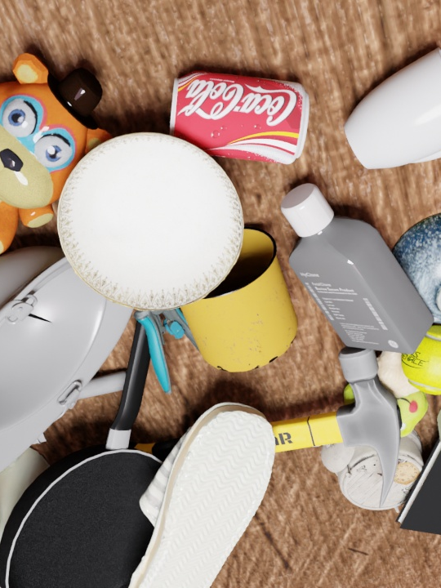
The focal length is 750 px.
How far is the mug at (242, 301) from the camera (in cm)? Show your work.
Opposite edges: (245, 228), (281, 355)
Real size: about 12.1 cm
Size in pixels = sqrt((281 - 245)^2 + (355 - 228)^2) = 132 px
Distance from the camera = focal length * real size / size in pixels = 750 * 12.1 / 132 = 68.8 cm
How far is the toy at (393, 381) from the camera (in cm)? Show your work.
Opposite edges: (377, 357), (427, 411)
Real size: about 7.6 cm
Size in pixels = sqrt((427 - 377)^2 + (411 - 357)^2) = 74 px
Distance from the camera = focal length * real size / size in pixels = 750 * 7.6 / 74 = 77.0 cm
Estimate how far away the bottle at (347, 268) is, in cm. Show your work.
Opposite edges: (297, 186), (412, 353)
Real size: about 18.1 cm
Size in pixels = sqrt((412 - 297)^2 + (353 - 186)^2) = 203 px
Distance from the camera = focal length * real size / size in pixels = 750 * 18.1 / 203 = 66.9 cm
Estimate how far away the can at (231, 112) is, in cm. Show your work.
Opposite edges: (170, 109), (307, 124)
Real size: about 10.9 cm
Size in pixels = sqrt((307 - 170)^2 + (124 - 109)^2) = 138 px
Distance from the camera = focal length * real size / size in pixels = 750 * 10.9 / 138 = 59.2 cm
